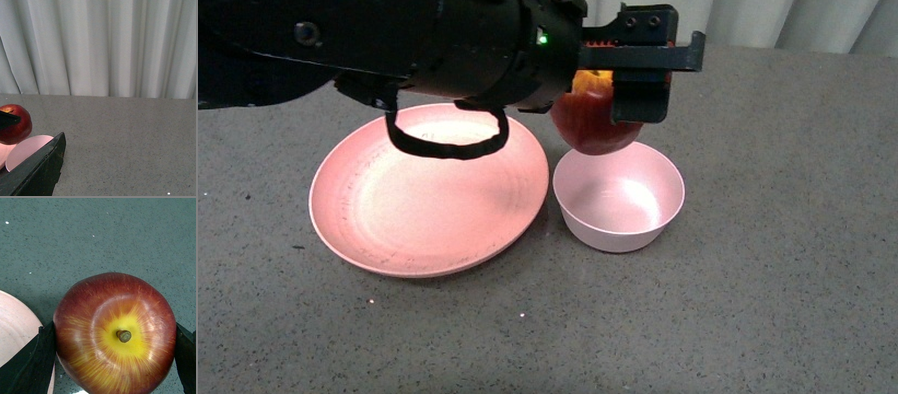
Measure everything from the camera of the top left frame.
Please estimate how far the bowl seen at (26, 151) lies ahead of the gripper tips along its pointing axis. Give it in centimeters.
Roughly 22 cm.
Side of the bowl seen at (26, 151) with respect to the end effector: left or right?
Left!
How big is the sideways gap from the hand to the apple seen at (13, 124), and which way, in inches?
Around 7 in left.
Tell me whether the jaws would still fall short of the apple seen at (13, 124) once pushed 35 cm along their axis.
no
